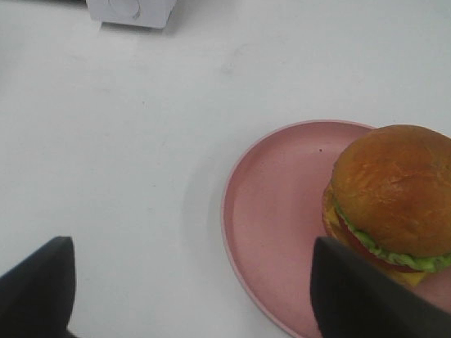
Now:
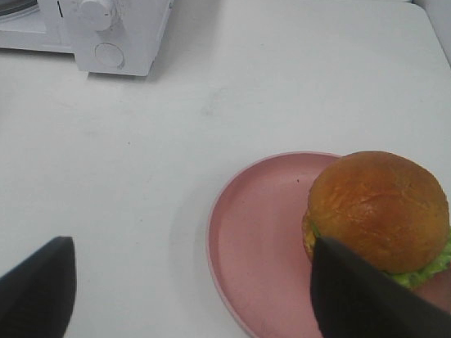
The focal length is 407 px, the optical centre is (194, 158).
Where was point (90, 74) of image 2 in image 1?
[103, 24]
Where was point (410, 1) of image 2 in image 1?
out of view
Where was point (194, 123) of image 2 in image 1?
[212, 82]
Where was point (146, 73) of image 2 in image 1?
[163, 25]
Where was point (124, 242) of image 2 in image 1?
[136, 207]
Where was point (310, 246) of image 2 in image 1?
[330, 222]
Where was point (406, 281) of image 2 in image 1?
[430, 266]
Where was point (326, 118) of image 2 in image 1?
[356, 82]
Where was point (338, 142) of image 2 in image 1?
[366, 109]
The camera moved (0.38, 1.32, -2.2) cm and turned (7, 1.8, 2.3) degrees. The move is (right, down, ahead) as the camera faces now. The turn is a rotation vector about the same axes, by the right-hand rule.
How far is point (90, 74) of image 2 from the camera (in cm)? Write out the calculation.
In image 1: (103, 24)
Lens distortion: small
Corrected for the turn = (103, 24) rotated by (-7, -1.8, -2.3) degrees = (88, 80)
Shift in y = 80 - 74 = 6 px, too small to triangulate
Depth ≈ 55.3 cm
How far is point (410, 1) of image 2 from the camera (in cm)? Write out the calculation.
In image 1: out of view, so can't triangulate
Depth ≈ 67.7 cm
